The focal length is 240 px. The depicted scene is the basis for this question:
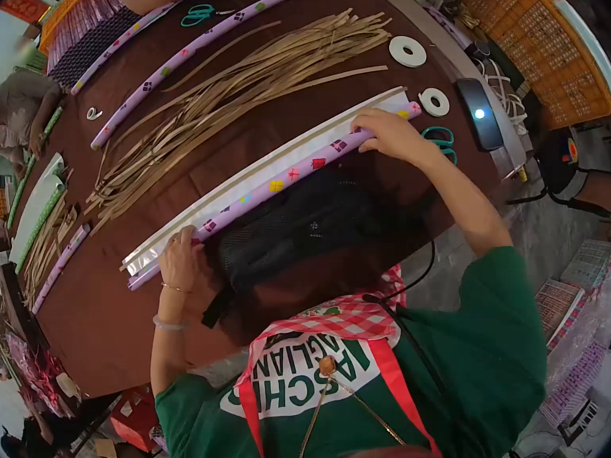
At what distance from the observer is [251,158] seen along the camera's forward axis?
1.389 feet

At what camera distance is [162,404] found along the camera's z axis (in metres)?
0.262

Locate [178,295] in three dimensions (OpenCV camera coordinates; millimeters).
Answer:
(-214, 113, 359)

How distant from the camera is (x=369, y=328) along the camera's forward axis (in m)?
0.244

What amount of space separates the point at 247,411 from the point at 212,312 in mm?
262

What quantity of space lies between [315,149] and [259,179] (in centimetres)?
11.3

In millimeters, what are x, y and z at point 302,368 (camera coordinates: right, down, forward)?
(-2, 163, 250)

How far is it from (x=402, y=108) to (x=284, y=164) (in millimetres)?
245

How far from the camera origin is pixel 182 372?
328 mm

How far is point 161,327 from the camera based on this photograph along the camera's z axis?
329 millimetres

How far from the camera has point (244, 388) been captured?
0.219 metres

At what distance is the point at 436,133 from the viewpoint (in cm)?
39.9

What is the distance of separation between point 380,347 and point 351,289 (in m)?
0.235

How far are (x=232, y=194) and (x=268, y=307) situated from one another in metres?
0.218

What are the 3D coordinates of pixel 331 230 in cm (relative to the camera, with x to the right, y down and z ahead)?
(4.4, 0.3, 40.9)

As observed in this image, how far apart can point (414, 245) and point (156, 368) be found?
51.5 cm

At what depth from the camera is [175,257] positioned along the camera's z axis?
357mm

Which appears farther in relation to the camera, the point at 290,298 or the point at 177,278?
the point at 290,298

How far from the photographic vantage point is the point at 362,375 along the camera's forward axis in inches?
8.26
